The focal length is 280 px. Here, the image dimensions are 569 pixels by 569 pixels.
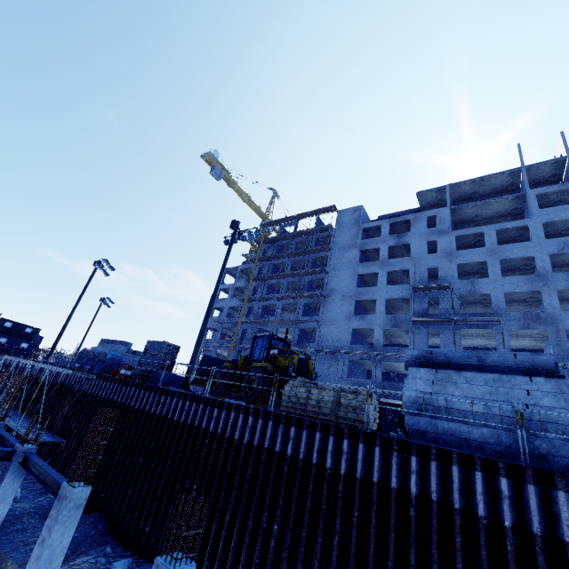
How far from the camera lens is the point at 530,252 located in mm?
29750

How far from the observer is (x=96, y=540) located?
12.1 m

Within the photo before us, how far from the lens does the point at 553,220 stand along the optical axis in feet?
98.3

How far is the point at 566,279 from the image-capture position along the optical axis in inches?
1067

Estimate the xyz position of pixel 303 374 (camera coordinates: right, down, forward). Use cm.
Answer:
(99, 468, 1475)

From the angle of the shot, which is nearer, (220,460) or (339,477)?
(339,477)

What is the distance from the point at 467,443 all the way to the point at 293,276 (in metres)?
38.8

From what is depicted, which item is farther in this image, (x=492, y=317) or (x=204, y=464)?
(x=492, y=317)

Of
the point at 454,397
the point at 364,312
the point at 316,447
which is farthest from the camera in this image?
the point at 364,312

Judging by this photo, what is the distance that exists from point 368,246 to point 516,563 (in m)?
37.6

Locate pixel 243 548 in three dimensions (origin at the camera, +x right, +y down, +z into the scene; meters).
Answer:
(-1.37, 8.72, 9.41)

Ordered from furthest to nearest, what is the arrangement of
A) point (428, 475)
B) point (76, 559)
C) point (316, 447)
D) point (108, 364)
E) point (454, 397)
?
point (108, 364)
point (76, 559)
point (316, 447)
point (454, 397)
point (428, 475)

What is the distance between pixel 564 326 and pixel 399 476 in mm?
28313

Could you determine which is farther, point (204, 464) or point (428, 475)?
point (204, 464)

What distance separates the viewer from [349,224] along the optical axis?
148 feet

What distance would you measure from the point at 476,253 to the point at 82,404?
3968 centimetres

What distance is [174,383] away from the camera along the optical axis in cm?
1831

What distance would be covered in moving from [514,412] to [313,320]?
30.9 metres

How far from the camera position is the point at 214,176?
211 ft

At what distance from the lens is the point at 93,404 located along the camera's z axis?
59.3 feet

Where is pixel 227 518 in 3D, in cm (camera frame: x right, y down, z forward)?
(-202, 823, 1000)

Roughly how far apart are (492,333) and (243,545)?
32.1 m

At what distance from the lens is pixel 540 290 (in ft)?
91.4
